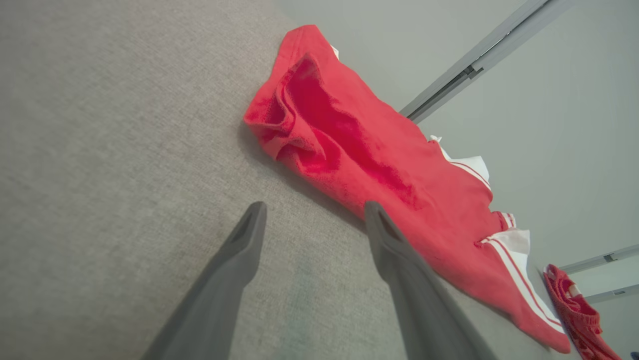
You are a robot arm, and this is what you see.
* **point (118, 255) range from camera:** 8.8 cm
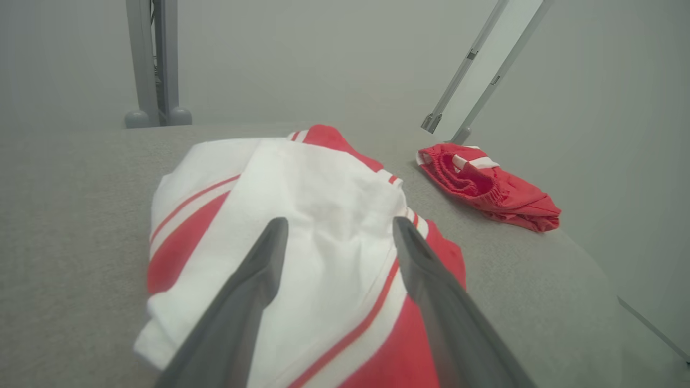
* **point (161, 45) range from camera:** 42.1 cm
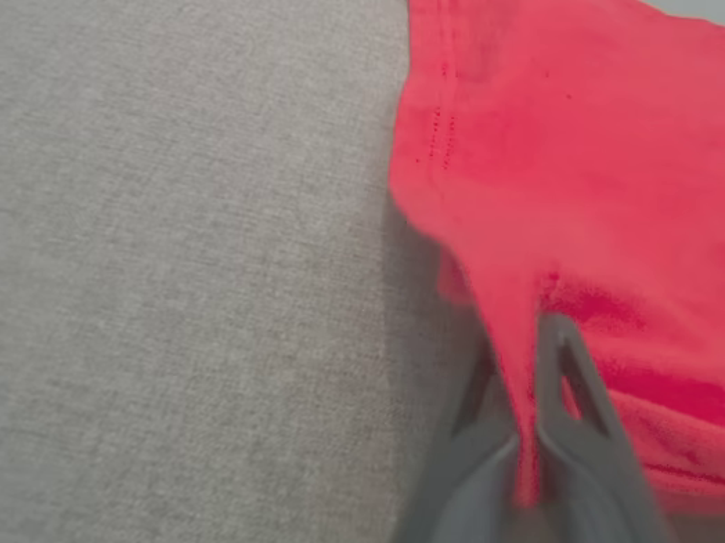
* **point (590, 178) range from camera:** 20.9 cm
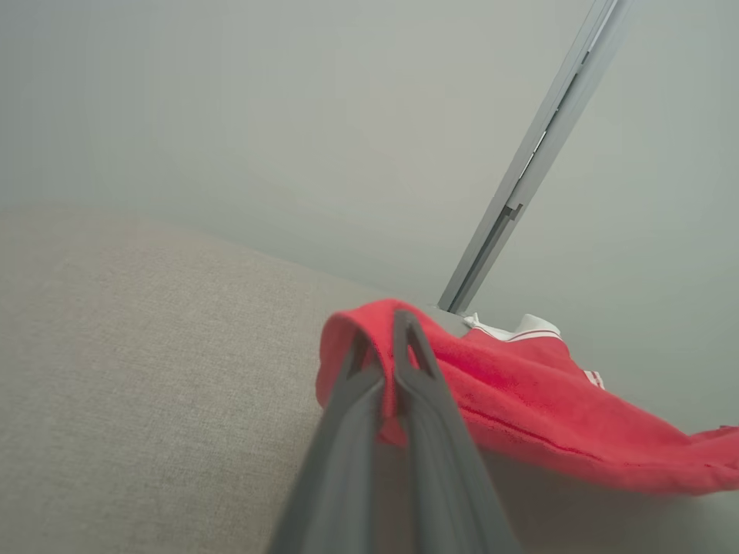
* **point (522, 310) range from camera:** 80.6 cm
